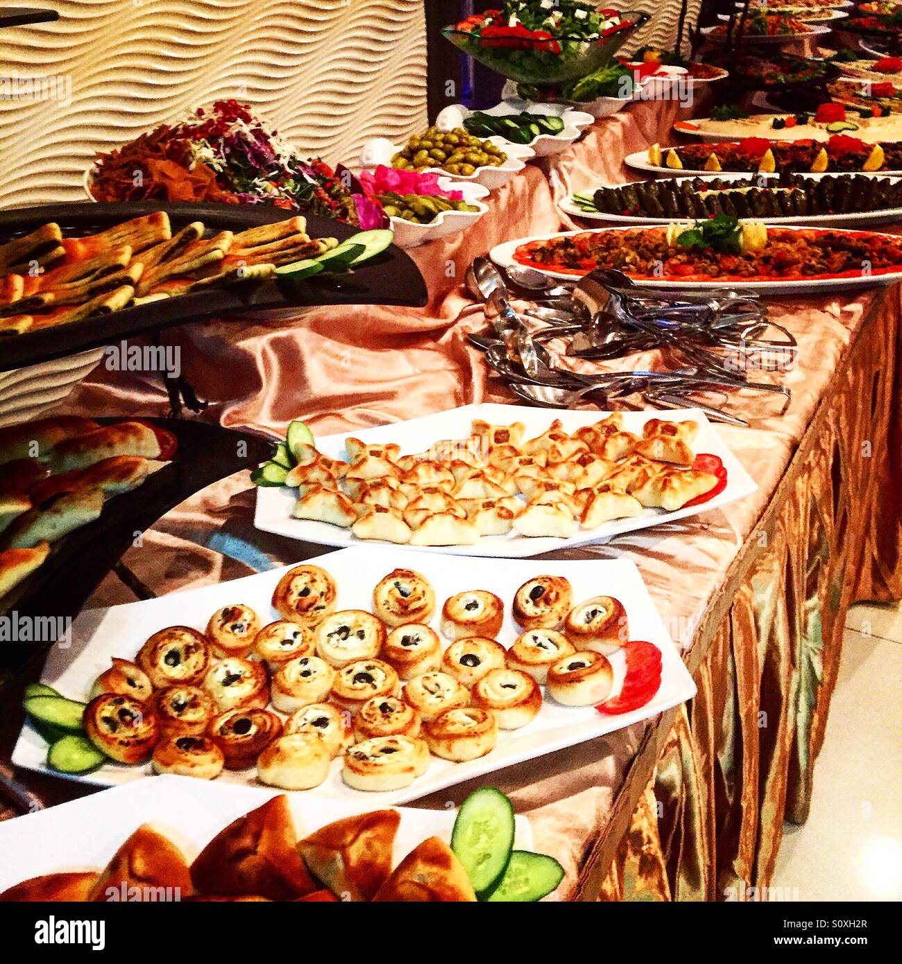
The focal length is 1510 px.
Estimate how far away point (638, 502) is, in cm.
134.5
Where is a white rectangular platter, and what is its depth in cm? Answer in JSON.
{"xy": [360, 595], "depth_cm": 123.2}
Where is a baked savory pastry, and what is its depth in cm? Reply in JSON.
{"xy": [254, 857], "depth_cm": 94.1}
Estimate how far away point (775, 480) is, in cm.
150.9
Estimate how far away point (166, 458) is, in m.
1.258
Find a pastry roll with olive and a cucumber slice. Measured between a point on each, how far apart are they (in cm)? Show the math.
Pastry roll with olive: pixel (385, 763), depth ≈ 102.4 cm
Cucumber slice: pixel (484, 837), depth ≈ 94.5 cm
Gap in the image plane ≈ 7.3 cm
Depth gap = 102.4 - 94.5 = 7.9 cm
Total distance = √(gap in the image plane² + depth gap²) = √(7.3² + 7.9²) = 10.8 cm
